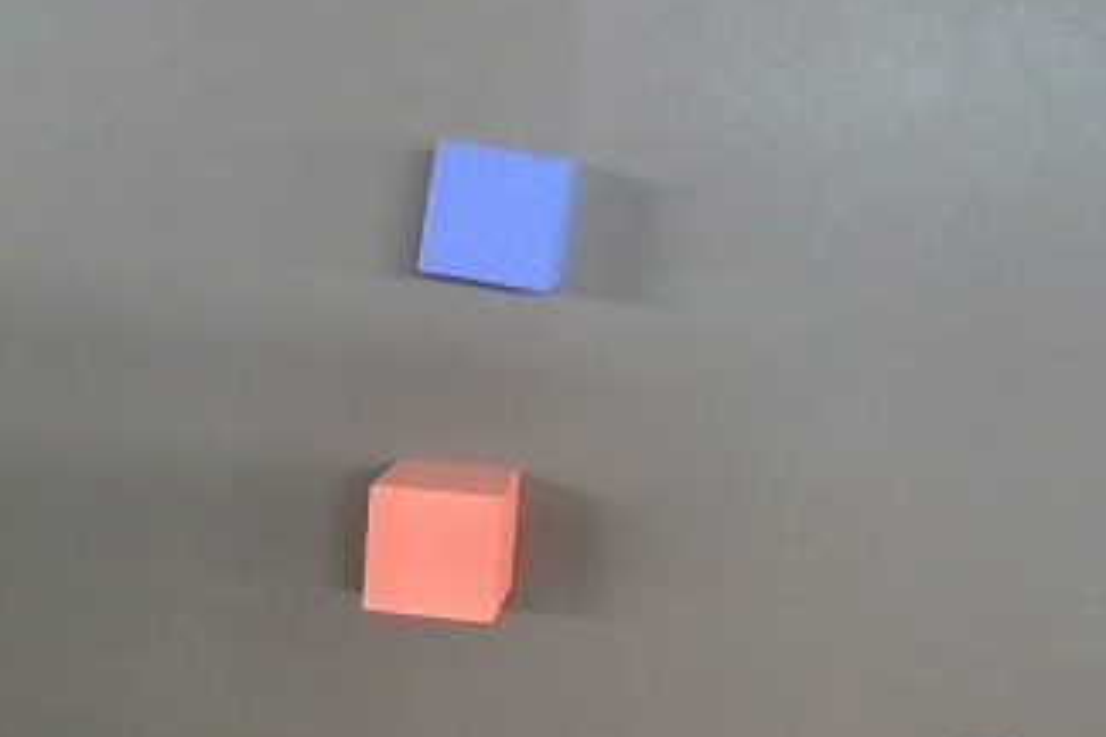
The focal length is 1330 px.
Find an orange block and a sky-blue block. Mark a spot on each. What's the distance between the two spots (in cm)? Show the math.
Orange block: at (442, 516), depth ≈ 61.3 cm
Sky-blue block: at (500, 203), depth ≈ 59.9 cm
Offset across the image ≈ 14.7 cm
Depth offset = 61.3 − 59.9 = 1.4 cm
Distance = √(offset across the image² + depth offset²) = √(14.7² + 1.4²) = 14.8 cm
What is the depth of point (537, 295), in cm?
66.3
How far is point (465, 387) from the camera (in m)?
0.670
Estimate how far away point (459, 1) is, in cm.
65.1
